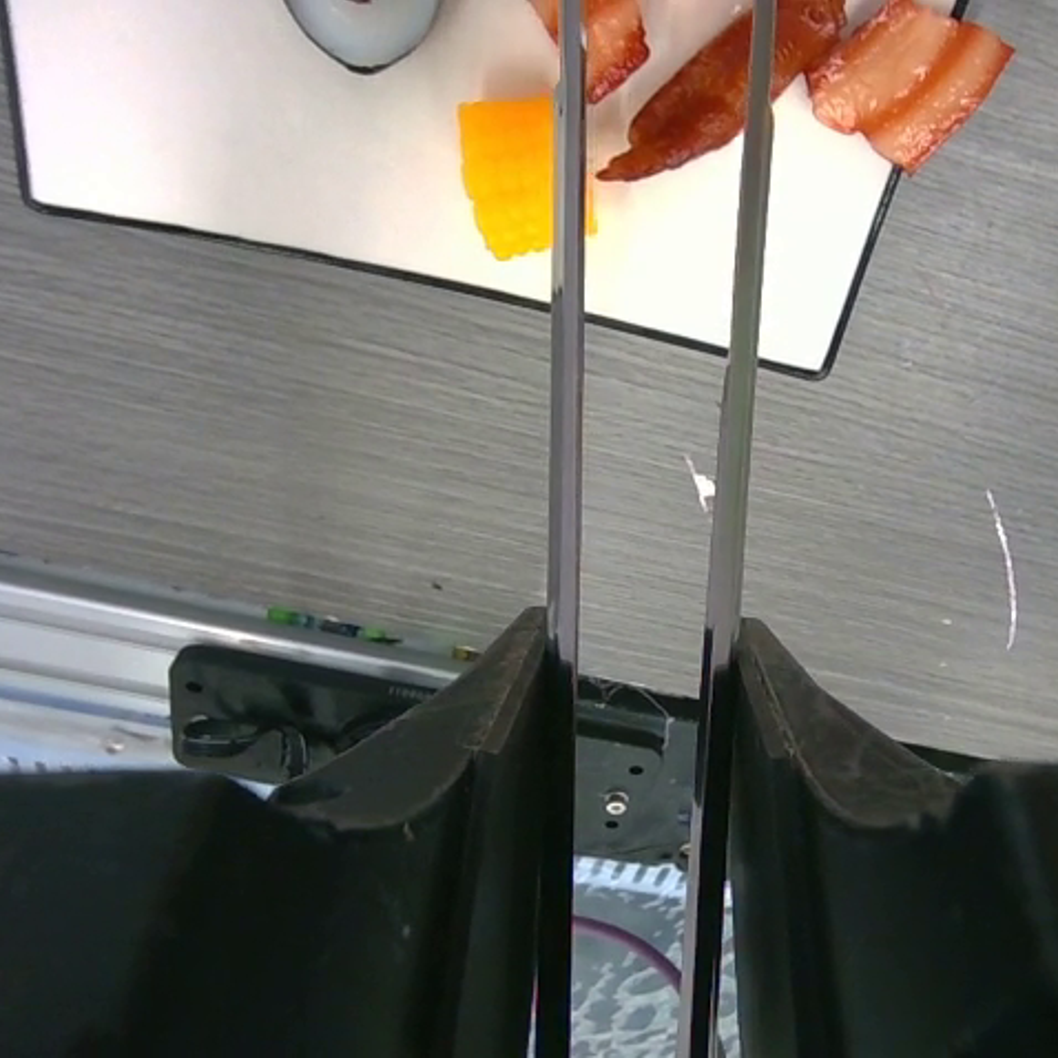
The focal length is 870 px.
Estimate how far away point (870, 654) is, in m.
0.342
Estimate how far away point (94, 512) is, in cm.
30.0
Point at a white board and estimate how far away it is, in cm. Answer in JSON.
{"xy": [182, 111], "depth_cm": 20.6}
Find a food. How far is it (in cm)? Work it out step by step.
Location: (505, 133)
Endpoints: (505, 100), (505, 257)
Apparent size = 257 - 100 = 157 px
Physical size ≈ 3.4 cm
Distance from the camera = focal length × physical size / apparent size = 870 × 3.4 / 157 = 18.8 cm
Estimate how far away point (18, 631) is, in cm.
33.1
